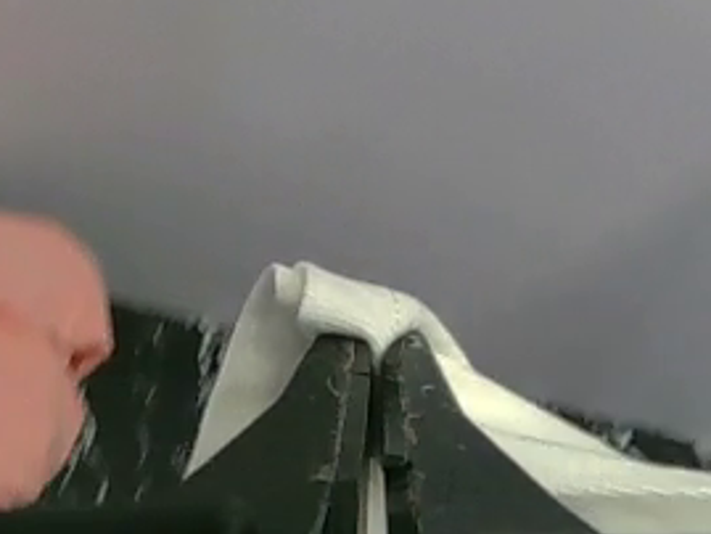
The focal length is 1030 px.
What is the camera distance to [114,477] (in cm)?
77.3

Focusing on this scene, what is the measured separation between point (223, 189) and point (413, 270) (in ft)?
0.65

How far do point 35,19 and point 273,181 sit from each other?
0.23 m

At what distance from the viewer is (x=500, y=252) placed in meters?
0.94

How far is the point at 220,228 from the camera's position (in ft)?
2.87

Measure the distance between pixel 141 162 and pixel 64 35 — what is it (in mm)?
123

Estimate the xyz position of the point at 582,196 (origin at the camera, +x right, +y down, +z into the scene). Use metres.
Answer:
(0.202, -0.063, 0.909)

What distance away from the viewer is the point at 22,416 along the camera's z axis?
2.014ft

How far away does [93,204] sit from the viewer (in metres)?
0.84

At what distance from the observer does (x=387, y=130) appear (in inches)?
32.65

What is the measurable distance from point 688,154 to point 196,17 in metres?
0.44

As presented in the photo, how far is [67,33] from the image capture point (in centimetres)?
72.9

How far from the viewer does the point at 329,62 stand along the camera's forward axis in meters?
0.78

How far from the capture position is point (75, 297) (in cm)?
69.5

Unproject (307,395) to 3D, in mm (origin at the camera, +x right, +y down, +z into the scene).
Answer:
(-5, 13, 110)

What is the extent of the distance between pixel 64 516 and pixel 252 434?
6.4cm

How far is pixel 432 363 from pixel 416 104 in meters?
0.71

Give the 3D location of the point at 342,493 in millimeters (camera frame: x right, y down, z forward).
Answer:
(-1, 18, 85)
